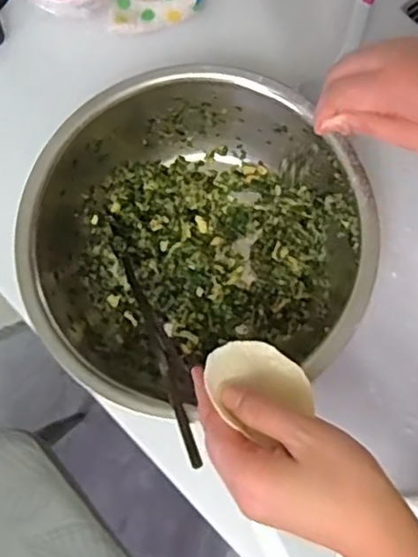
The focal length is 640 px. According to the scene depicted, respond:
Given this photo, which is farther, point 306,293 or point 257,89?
point 306,293

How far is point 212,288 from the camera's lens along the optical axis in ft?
1.86

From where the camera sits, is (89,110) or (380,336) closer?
(89,110)

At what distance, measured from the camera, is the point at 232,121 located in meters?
0.56

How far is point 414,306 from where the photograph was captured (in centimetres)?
57.3

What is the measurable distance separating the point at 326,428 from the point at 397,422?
19.4cm

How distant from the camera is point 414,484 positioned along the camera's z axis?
55.9cm

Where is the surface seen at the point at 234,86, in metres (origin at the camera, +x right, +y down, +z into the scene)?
(0.021, -0.161, 0.510)

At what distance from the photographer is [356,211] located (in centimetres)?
49.1

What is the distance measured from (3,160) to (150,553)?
0.94 meters

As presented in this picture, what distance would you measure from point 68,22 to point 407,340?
17.29 inches

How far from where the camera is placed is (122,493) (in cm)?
133.7

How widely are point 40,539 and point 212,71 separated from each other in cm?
63.3

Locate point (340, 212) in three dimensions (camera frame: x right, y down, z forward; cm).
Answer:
(10.8, -5.6, 51.8)

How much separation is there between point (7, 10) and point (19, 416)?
3.213ft

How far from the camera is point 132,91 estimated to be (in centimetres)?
50.7

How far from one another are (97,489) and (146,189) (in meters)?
0.89

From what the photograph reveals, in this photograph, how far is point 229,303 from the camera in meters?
0.57

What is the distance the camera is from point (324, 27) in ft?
1.99

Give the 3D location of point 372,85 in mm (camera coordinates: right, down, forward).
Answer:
(95, -113, 355)

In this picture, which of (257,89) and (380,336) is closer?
(257,89)
